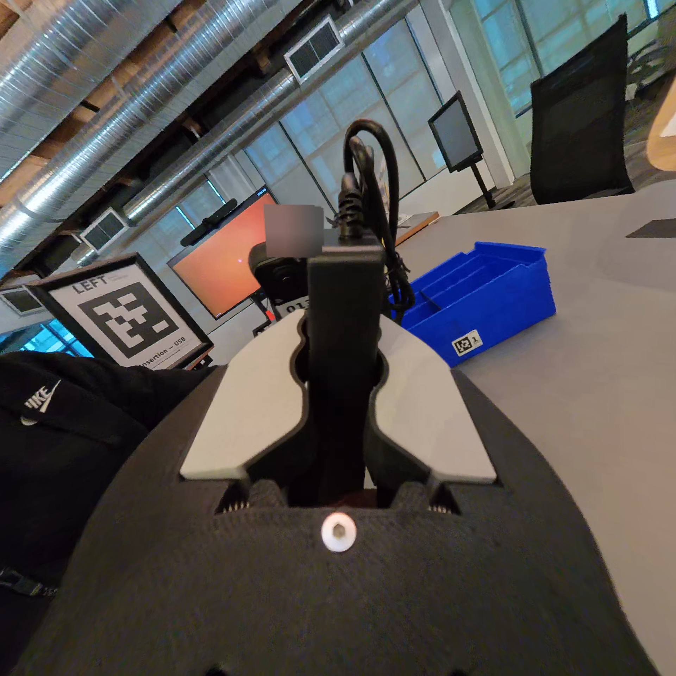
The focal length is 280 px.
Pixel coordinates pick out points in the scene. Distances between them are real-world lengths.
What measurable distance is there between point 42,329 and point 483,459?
6.89m

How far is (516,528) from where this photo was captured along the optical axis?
2.12 inches

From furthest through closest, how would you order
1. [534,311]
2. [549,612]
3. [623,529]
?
[534,311], [623,529], [549,612]

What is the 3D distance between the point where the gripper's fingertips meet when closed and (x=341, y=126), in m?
5.43

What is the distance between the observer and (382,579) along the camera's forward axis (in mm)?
44

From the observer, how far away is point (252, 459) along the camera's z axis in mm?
65

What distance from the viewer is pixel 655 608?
0.17 meters

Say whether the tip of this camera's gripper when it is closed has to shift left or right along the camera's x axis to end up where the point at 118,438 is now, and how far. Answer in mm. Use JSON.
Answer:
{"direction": "left", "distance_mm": 248}

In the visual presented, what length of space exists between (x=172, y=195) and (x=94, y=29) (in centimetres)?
257.8

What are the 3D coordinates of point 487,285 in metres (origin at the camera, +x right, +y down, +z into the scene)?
(0.207, -0.073, 0.393)

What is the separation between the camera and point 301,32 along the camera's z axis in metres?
3.59

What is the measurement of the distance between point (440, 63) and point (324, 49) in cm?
189.3

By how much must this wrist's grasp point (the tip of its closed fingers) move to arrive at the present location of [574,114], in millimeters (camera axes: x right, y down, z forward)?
(817, -760, 836)

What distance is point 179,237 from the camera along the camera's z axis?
185.50 inches

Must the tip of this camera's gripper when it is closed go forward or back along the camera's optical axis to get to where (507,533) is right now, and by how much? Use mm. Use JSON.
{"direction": "back", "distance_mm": 90}

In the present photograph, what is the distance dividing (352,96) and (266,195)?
7.854 feet

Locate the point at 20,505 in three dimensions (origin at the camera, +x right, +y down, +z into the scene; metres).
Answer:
(-0.265, 0.140, 0.237)

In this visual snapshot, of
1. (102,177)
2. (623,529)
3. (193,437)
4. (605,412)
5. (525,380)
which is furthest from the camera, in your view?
(102,177)

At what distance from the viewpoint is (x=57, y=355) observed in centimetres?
36.8

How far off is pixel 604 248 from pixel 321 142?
198.86 inches

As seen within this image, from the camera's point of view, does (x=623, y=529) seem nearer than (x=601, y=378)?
Yes

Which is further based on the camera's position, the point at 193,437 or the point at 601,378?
the point at 601,378

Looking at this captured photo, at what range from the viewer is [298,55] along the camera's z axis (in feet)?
11.28

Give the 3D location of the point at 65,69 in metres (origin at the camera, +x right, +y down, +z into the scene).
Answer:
(-1.881, -1.852, 1.959)

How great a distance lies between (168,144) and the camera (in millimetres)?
3912

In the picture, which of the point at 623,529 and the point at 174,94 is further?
the point at 174,94

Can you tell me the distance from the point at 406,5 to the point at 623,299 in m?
5.55
